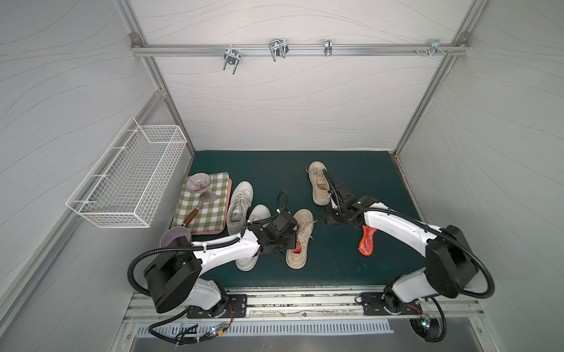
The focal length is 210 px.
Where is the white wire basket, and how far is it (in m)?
(124, 188), 0.691 m
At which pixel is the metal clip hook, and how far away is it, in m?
(328, 48), 0.796 m
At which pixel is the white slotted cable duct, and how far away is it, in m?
(215, 329), 0.698 m
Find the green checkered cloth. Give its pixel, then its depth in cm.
(211, 216), 97.3 cm
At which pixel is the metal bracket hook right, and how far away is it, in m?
(435, 48), 0.775 m
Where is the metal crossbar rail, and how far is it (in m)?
(137, 50), 0.784 m
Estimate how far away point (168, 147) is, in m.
0.695
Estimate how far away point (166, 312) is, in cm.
43.1
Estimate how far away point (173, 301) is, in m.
0.421
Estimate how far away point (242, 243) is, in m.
0.551
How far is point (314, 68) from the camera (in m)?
0.896
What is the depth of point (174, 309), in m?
0.448
